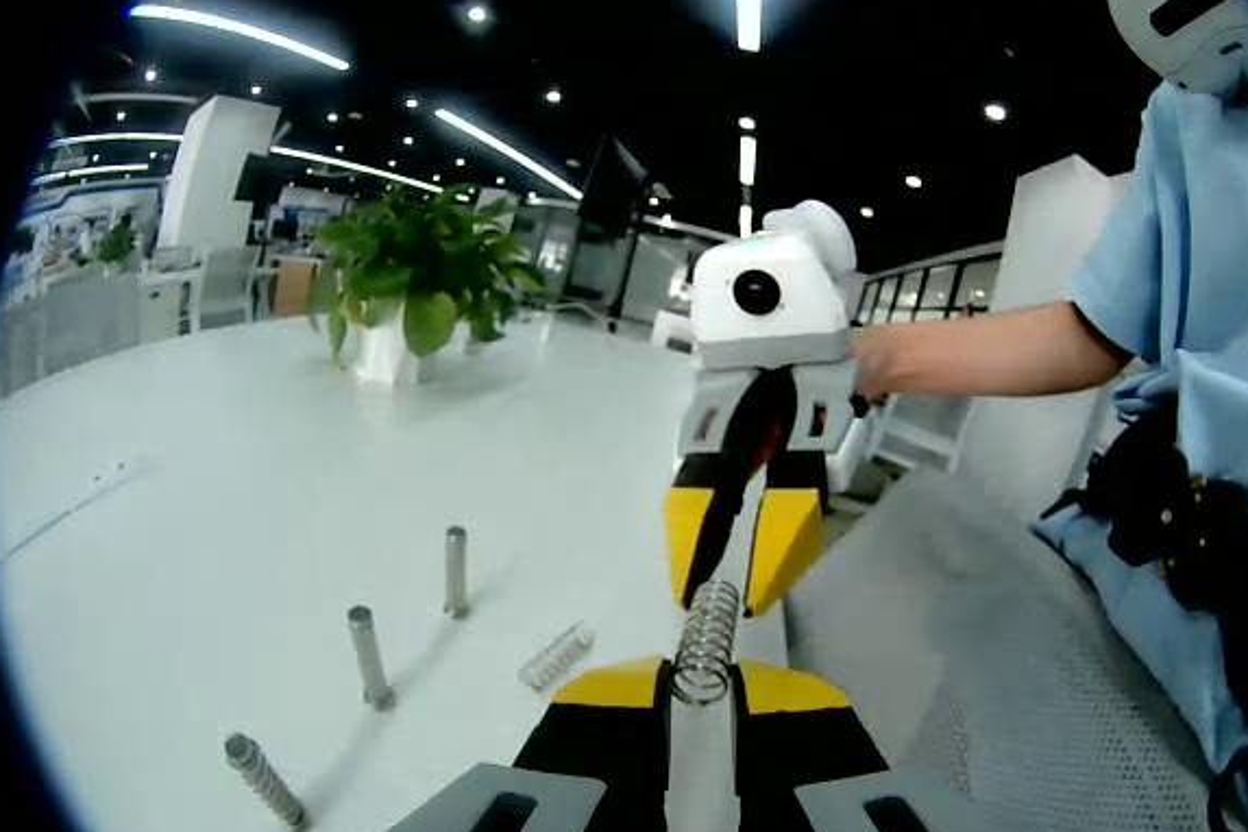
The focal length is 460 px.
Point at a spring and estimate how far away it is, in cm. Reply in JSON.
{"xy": [702, 663], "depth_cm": 11.5}
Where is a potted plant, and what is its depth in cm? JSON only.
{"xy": [417, 264], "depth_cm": 46.6}
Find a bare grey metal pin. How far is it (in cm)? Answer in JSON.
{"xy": [377, 693], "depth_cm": 15.8}
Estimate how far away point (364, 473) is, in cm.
34.0
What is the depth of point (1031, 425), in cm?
152.2
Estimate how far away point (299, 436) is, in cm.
35.1
